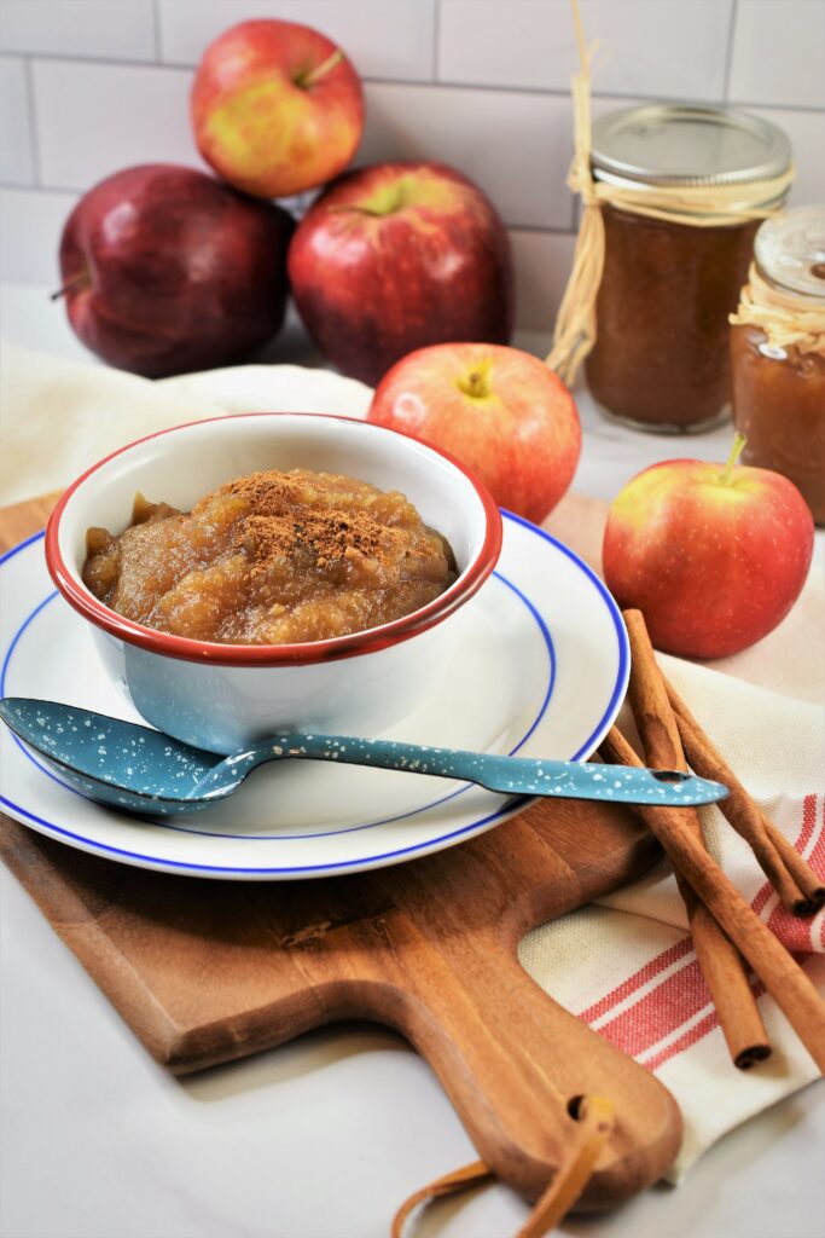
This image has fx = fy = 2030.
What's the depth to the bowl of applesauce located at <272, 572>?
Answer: 573 millimetres
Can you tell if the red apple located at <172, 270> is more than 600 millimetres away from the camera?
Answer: yes
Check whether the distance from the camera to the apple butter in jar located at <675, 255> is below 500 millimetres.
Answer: no
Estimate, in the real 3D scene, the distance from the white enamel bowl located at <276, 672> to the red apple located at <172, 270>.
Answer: 333 millimetres
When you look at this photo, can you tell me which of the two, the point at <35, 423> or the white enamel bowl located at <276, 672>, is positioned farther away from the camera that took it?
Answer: the point at <35, 423>
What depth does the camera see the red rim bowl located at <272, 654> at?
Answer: 536 millimetres
